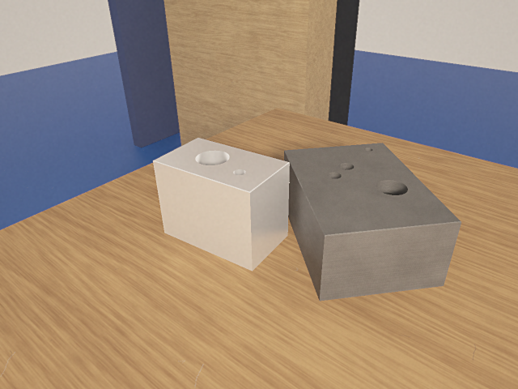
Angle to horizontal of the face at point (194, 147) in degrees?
0
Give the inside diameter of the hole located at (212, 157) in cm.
3
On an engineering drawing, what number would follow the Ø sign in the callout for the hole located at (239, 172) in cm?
1
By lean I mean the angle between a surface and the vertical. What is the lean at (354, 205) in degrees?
90
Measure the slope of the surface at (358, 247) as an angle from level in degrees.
90
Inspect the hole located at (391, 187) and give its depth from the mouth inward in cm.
1
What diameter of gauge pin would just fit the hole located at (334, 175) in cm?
1
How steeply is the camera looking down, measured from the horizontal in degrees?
31
